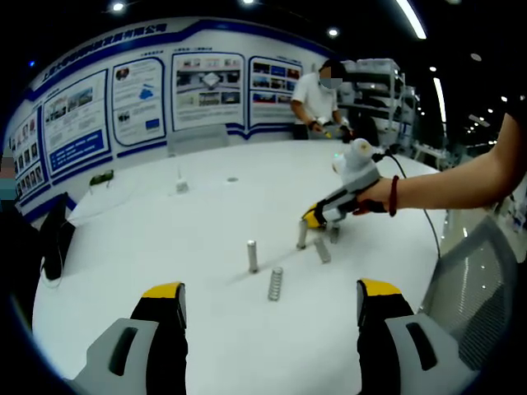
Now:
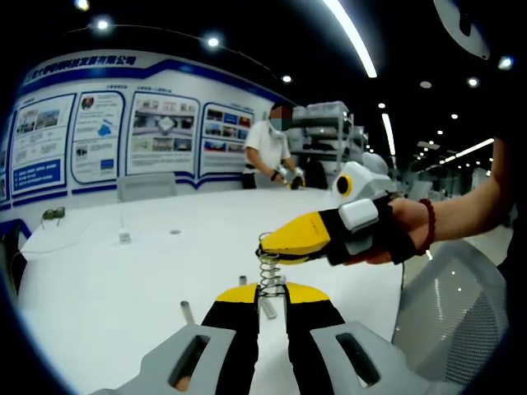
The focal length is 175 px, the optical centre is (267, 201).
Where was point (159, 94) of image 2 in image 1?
[199, 52]
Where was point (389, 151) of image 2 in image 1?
[441, 118]
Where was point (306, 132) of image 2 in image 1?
[357, 87]
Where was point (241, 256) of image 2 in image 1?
[299, 202]
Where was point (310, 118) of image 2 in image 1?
[361, 73]
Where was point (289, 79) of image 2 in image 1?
[335, 33]
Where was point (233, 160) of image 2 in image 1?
[283, 111]
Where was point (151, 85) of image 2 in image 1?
[188, 45]
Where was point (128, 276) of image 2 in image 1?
[189, 223]
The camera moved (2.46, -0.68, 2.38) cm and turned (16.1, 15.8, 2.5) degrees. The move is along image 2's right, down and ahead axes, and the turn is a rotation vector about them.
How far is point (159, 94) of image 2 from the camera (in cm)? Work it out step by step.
Same point in image 1: (199, 52)
Lens distortion: too large to triangulate
Depth ≈ 155.4 cm
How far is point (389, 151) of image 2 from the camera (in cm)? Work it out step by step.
Same point in image 1: (441, 118)
Lens distortion: too large to triangulate
Depth ≈ 459.4 cm
